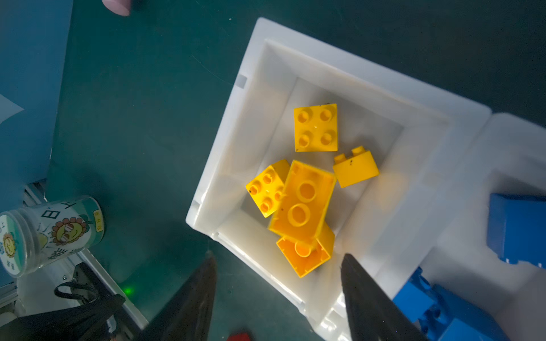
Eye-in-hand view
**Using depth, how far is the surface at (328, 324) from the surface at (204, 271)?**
3.3 inches.

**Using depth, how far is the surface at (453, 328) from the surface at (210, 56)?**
11.9 inches.

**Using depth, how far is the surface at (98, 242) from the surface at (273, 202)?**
14.0 inches.

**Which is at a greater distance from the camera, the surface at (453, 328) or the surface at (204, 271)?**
The surface at (453, 328).

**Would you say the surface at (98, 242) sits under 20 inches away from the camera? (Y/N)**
Y.

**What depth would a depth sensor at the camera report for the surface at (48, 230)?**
10.2 inches.

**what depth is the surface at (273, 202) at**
6.3 inches.

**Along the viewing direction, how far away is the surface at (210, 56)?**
8.6 inches.

